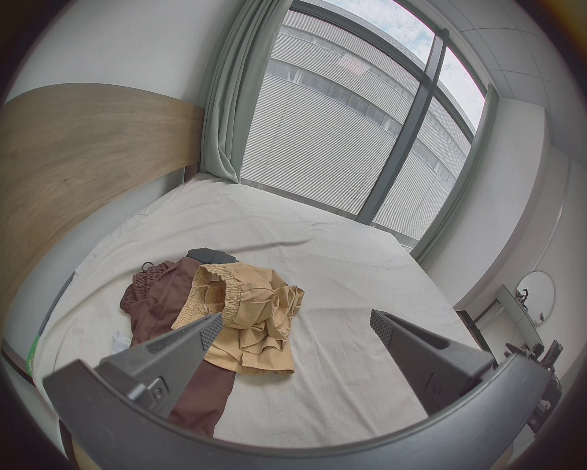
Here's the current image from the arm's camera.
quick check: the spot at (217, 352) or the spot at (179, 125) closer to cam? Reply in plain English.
The spot at (217, 352) is closer to the camera.

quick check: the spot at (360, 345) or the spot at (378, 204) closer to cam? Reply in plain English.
The spot at (360, 345) is closer to the camera.

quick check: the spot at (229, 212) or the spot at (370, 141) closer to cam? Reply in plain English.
The spot at (229, 212) is closer to the camera.

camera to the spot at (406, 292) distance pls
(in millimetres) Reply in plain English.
Depth: 732mm.

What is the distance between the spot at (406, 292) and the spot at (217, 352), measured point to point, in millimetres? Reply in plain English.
I get 917mm.

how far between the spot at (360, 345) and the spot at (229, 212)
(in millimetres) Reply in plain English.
~785mm

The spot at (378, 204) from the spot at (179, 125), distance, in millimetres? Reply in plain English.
approx 1699mm

